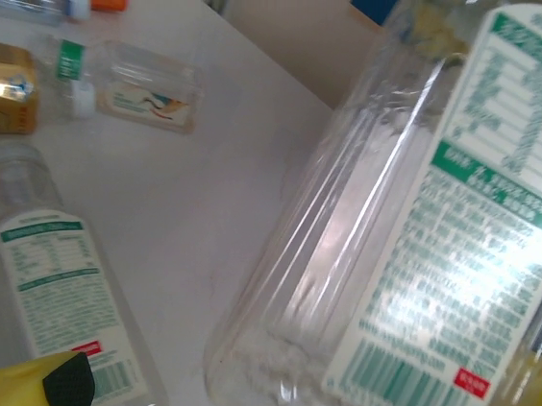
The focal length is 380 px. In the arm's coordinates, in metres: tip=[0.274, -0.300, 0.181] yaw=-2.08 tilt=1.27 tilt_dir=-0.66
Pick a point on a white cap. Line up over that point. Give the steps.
White cap: at (83, 90)
Spot straight below the gripper: below the image
Gap right in the image ≈ -0.126 m
Gap up in the image ≈ 0.262 m
Image right, in the arm's axes = (cos(yaw), sin(yaw)) = (cos(-2.08), sin(-2.08)) = (-0.487, -0.873)
Image up, in the arm's axes = (-sin(yaw), cos(yaw)) = (0.873, -0.487)
Move = gap right × image right + gap up × image up = -0.126 × (-0.487, -0.873) + 0.262 × (0.873, -0.487) = (0.290, -0.018) m
Target = tip + move = (0.274, -0.300) + (0.290, -0.018) = (0.564, -0.318) m
Distance to move = √(0.290² + (-0.018)²) = 0.291 m
Lined up before moving (within 0.02 m)? 0.291 ≥ 0.02, so no
